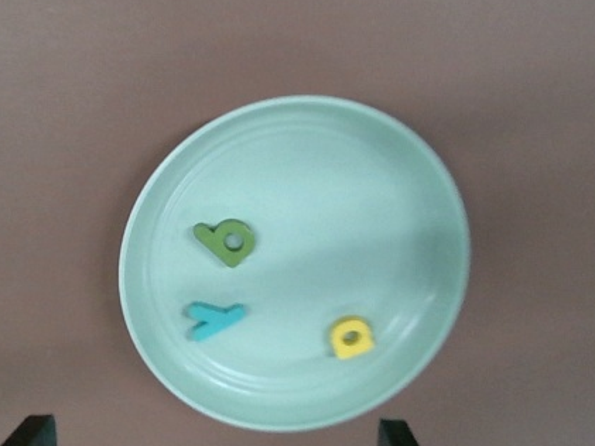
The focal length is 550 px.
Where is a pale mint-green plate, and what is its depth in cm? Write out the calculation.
Pixel: (354, 212)
Edge pixels: (120, 263), (468, 263)
Size in the image = 468 − 120 = 348 px
True size ≈ 19.6 cm
Depth = focal length × true size / size in the image = 550 × 19.6 / 348 = 31.0 cm
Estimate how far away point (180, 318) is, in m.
0.32
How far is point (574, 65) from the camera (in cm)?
31.8
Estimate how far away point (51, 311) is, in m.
0.32
